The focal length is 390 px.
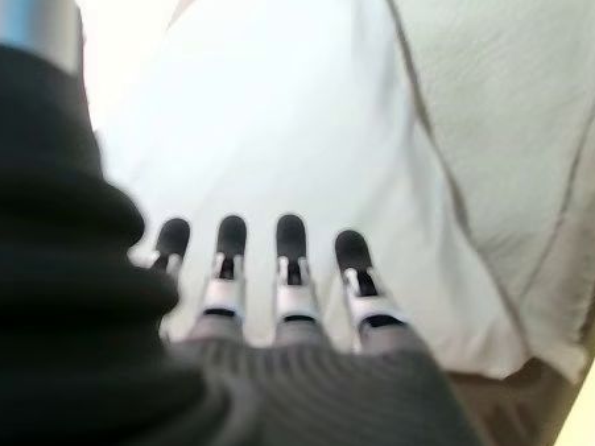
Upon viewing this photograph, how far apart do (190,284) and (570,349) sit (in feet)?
1.500

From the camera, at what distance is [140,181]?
2.590ft

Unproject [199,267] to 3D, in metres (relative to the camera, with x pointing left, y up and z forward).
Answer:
(0.144, -0.066, 0.568)

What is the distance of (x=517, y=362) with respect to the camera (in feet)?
1.503

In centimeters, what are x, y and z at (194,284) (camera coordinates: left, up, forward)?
(15.2, -9.2, 57.1)

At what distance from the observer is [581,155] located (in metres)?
0.452

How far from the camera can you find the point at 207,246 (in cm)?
56.6

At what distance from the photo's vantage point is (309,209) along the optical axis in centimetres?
47.0

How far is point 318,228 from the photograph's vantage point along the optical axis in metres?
0.461

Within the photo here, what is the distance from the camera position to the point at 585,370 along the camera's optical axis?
0.520 m

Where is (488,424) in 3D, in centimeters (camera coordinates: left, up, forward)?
(-21.2, -22.7, 50.6)

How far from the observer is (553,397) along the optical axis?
50.9 cm

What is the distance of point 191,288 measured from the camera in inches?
22.54
